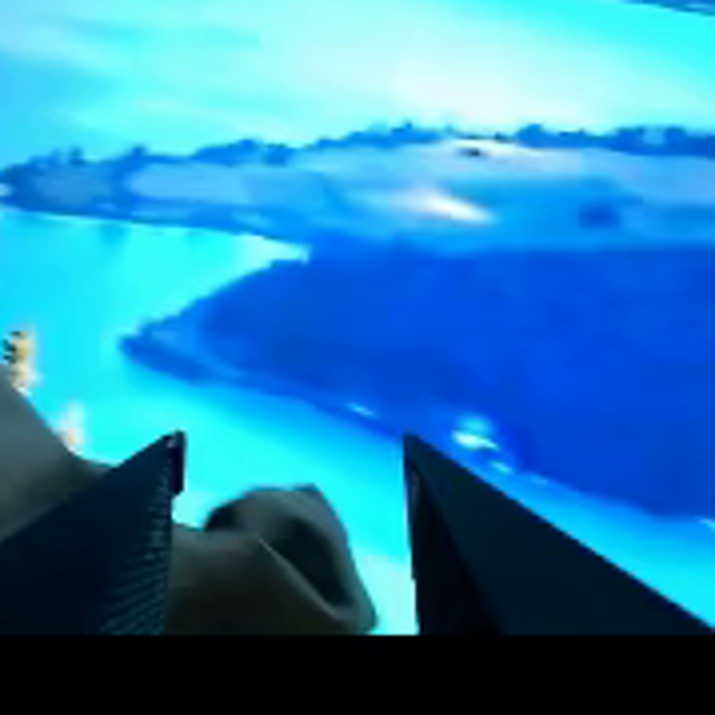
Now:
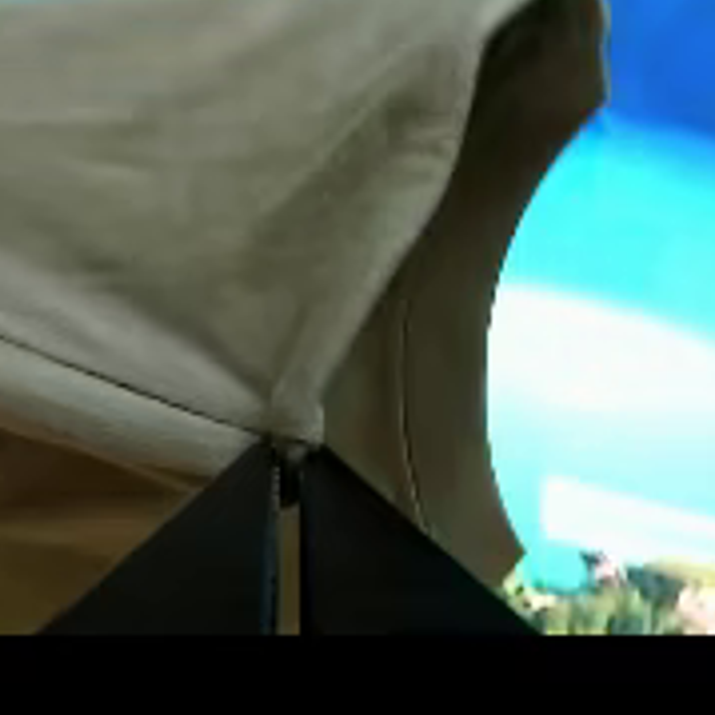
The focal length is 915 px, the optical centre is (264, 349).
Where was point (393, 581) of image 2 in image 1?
on the gripper
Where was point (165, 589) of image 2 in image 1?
on the gripper
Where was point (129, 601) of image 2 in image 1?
on the gripper
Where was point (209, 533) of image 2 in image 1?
on the gripper
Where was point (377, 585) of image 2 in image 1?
on the gripper
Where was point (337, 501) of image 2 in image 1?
on the gripper
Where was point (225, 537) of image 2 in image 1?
on the gripper
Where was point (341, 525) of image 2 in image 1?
on the gripper
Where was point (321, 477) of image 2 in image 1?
on the gripper
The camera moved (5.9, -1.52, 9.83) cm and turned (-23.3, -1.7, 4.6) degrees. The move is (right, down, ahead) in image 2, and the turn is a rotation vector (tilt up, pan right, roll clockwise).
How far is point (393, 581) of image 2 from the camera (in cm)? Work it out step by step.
Match in image 1: it moves with the camera, so can't triangulate
Estimated depth ≈ 10.9 cm
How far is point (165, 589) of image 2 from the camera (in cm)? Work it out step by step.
Match in image 1: it moves with the camera, so can't triangulate
Estimated depth ≈ 10.7 cm
